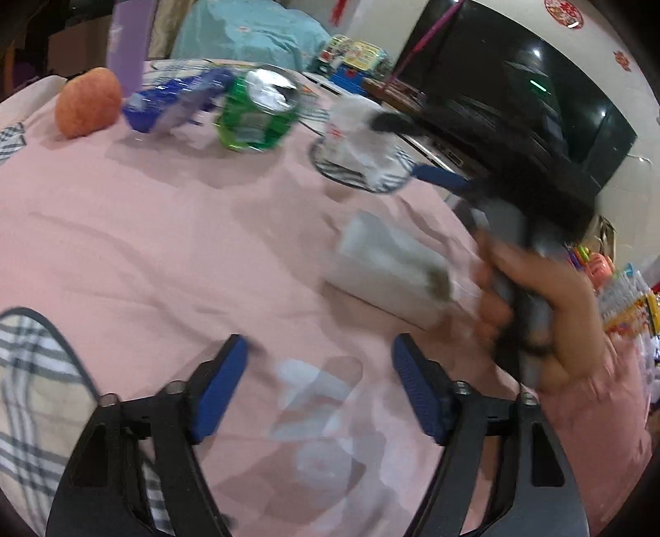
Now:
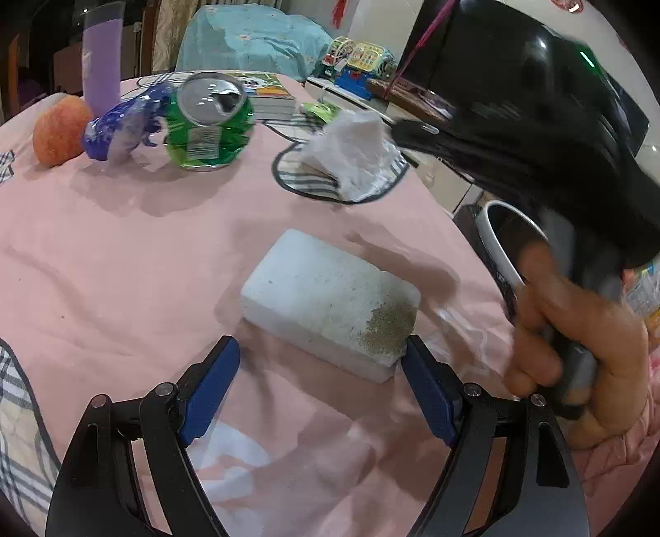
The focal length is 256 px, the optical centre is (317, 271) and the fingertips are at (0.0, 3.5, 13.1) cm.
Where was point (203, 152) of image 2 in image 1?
[249, 136]
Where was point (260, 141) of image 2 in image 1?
[293, 132]
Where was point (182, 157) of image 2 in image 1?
[229, 138]
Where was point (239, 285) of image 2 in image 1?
[307, 251]
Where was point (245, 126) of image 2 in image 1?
[292, 117]
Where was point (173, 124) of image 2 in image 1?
[235, 107]
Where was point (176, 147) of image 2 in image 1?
[225, 128]
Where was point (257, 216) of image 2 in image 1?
[308, 196]
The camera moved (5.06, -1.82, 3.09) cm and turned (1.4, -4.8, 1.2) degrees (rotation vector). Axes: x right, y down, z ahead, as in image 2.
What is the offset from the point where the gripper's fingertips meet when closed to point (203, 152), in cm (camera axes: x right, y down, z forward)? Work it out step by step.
Match in image 1: (249, 136)
Lens distortion: too large to triangulate
Depth by eye ~ 18.7 cm
Right of the camera ~ -9.8 cm
Down from the camera ~ -10.2 cm
Offset = (right, down, depth) - fingertips = (-9.8, -10.2, 18.7) - (0.0, 3.5, 13.1) = (-9.8, -13.7, 5.6) cm
Between the fingers? no
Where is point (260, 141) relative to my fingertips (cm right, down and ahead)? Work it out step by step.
Match in image 1: (293, 132)
Lens distortion: too large to triangulate
Depth by eye ~ 23.9 cm
Right of the camera ~ -6.0 cm
Down from the camera ~ -13.6 cm
Offset = (right, down, depth) - fingertips = (-6.0, -13.6, 23.9) - (0.0, 3.5, 13.1) = (-6.0, -17.1, 10.8) cm
Between the fingers? no
